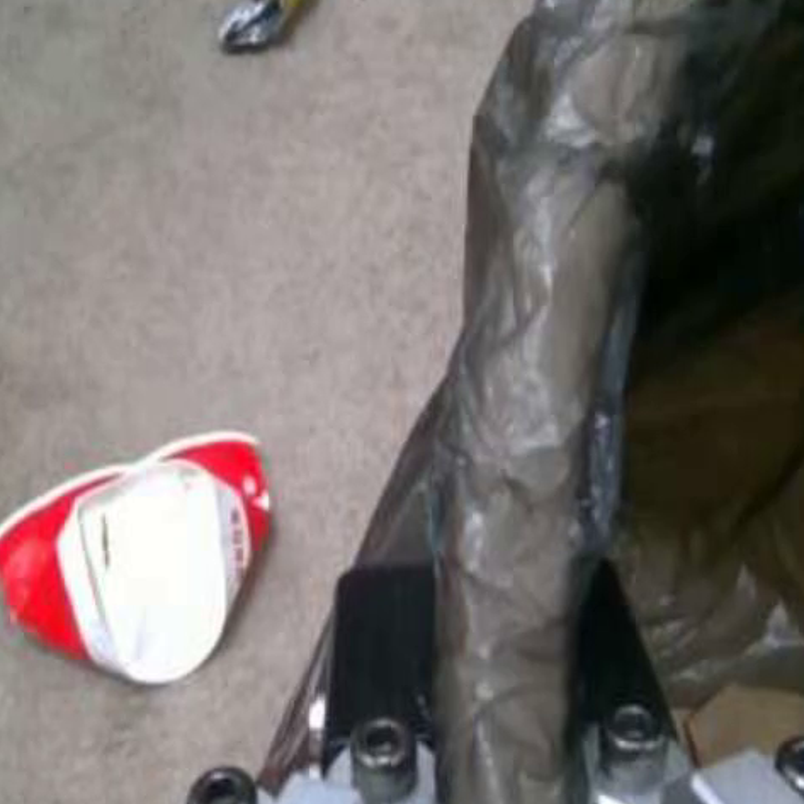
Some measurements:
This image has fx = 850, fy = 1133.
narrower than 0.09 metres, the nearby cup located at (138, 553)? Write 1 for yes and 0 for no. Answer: 0
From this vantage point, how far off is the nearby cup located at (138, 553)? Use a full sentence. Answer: The nearby cup located at (138, 553) lies at roughly 46.0 centimetres from the camera.
